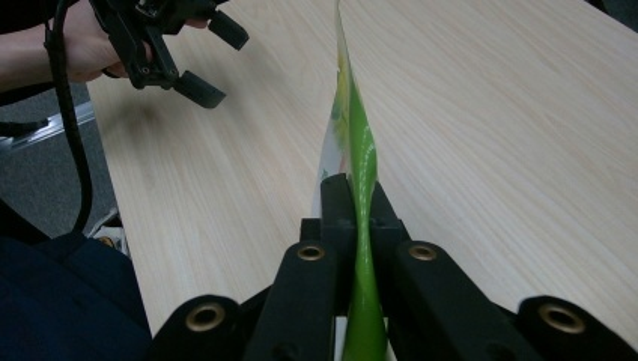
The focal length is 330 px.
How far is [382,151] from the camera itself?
1.091 ft

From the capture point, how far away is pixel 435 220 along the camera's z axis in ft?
0.967

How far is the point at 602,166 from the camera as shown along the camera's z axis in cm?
30.3

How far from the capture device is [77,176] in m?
1.098

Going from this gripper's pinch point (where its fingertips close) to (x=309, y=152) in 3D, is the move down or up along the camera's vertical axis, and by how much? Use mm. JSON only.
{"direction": "up", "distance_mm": 35}

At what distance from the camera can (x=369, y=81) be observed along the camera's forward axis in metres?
0.375

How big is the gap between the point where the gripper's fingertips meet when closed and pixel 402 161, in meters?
0.227

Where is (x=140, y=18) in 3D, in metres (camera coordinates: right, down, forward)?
(-0.148, -0.135, 0.270)

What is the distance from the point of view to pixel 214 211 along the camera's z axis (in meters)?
0.319

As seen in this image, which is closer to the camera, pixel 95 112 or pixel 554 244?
pixel 554 244

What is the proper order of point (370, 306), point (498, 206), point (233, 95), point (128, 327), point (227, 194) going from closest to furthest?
point (370, 306), point (128, 327), point (498, 206), point (227, 194), point (233, 95)

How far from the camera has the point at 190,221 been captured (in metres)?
0.316

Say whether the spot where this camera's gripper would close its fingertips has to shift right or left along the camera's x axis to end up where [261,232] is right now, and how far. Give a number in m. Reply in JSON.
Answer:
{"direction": "left", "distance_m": 0.062}

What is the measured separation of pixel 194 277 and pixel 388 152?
8.60 inches

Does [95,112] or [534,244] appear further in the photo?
[95,112]

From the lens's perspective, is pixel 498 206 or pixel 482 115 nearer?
pixel 498 206

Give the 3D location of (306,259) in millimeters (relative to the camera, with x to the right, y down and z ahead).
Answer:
(-3, 17, 69)

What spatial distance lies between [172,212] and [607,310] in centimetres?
38.0

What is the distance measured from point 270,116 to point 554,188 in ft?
0.951

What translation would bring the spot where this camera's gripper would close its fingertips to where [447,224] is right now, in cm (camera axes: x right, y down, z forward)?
(10.7, 3.3, 18.0)

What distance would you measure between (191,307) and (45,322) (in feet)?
0.971

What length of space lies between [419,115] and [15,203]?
133.5 centimetres

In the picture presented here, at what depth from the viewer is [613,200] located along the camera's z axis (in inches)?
11.33

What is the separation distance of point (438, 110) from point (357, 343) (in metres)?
0.320

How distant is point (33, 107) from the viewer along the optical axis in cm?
124.9

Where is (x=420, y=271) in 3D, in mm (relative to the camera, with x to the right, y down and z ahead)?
(20, 18, 65)

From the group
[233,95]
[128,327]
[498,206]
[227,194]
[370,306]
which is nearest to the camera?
[370,306]
